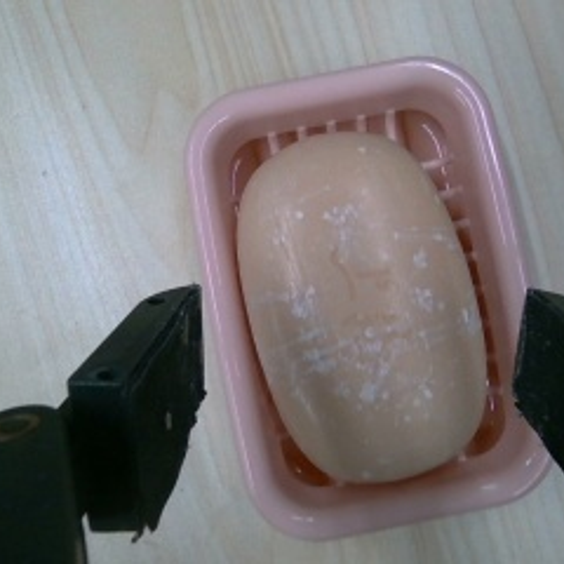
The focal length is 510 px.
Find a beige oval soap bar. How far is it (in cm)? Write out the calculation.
Pixel: (360, 299)
Opposite edges: (315, 136), (407, 476)
Apparent size = √((407 - 315)² + (476 - 136)²) = 352 px
True size ≈ 9.1 cm
Distance from the camera = focal length · true size / apparent size = 510 · 9.1 / 352 = 13.2 cm
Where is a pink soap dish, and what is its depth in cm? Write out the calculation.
Pixel: (412, 99)
Opposite edges: (321, 75), (408, 522)
Apparent size = √((408 - 321)² + (522 - 75)²) = 455 px
True size ≈ 12.2 cm
Distance from the camera = focal length · true size / apparent size = 510 · 12.2 / 455 = 13.7 cm
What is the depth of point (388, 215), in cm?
12.7
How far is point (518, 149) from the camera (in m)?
0.171
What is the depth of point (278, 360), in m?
0.128
